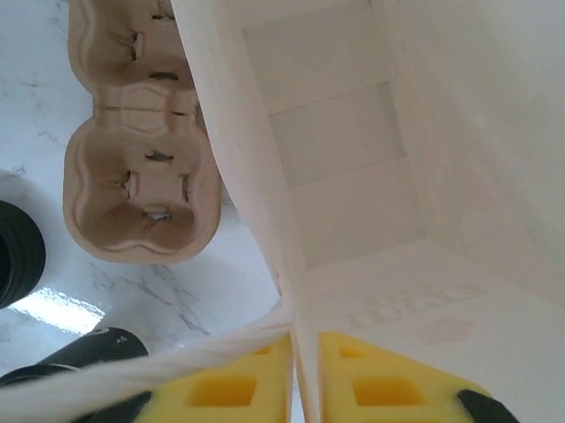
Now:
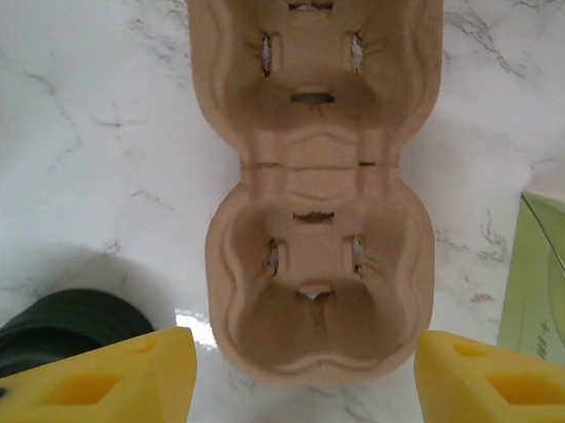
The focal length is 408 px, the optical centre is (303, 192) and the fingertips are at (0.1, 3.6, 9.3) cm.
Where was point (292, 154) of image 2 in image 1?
[125, 98]
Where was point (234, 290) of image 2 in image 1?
[82, 187]
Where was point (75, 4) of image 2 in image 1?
[16, 5]
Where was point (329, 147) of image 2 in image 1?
[149, 96]
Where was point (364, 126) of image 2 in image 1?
[179, 88]
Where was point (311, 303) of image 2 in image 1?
[151, 220]
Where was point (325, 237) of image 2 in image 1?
[166, 173]
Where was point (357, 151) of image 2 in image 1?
[168, 102]
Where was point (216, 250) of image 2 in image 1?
[71, 157]
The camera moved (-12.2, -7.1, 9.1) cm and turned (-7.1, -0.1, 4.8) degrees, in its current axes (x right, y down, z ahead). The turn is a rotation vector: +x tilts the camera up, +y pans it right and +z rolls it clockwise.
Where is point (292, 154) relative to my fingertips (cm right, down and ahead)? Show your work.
In image 1: (125, 98)
Lens distortion: small
Corrected for the turn = (125, 98) rotated by (7.1, 0.1, -4.8) degrees = (110, 59)
Disparity in x = 110 - 292 = -182 px
Pixels from centre = 110 - 303 = -193 px
Depth = (focal length × move right - pixels from centre × move ahead) / disparity = (408 × (-12.2) - (-193) × 9.1) / (-182) = (-4977.6 - (-1756.3)) / (-182) = -3221.3 / (-182) = 17.7 cm
Right of the camera = (x - centre x) × depth / focal length = (292 - 303) × 17.7 / 408 = -0.5 cm
Down from the camera = (y - centre y) × depth / focal length = (154 - 192) × 17.7 / 408 = -1.6 cm
Offset = (right, down, depth) - fingertips = (-0.5, -1.6, 17.7) - (0.1, 3.6, 9.3) = (-0.6, -5.2, 8.4) cm
Between the fingers? no
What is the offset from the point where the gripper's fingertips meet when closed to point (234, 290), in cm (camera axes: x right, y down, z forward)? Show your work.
In image 1: (82, 187)
Lens distortion: small
Corrected for the turn = (82, 187) rotated by (7.1, 0.1, -4.8) degrees = (80, 155)
Disparity in x = 80 - 234 = -154 px
Pixels from centre = 80 - 303 = -223 px
Depth = (focal length × move right - pixels from centre × move ahead) / disparity = (408 × (-12.2) - (-223) × 9.1) / (-154) = (-4977.6 - (-2029.3)) / (-154) = -2948.3 / (-154) = 19.1 cm
Right of the camera = (x - centre x) × depth / focal length = (234 - 303) × 19.1 / 408 = -3.2 cm
Down from the camera = (y - centre y) × depth / focal length = (290 - 192) × 19.1 / 408 = 4.6 cm
Offset = (right, down, depth) - fingertips = (-3.2, 4.6, 19.1) - (0.1, 3.6, 9.3) = (-3.3, 1.0, 9.8) cm
Between the fingers? no
